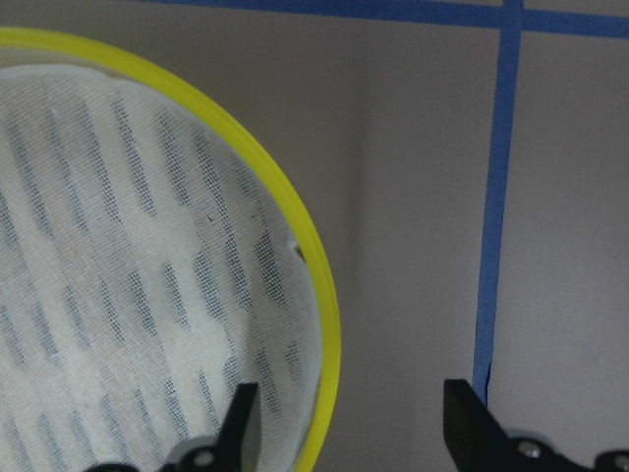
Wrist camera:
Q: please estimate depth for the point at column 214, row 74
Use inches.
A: About 7.9 inches
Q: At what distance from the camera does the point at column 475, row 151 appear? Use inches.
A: About 8.5 inches
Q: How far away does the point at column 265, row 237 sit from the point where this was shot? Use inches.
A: About 7.5 inches
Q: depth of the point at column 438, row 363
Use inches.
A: About 9.0 inches
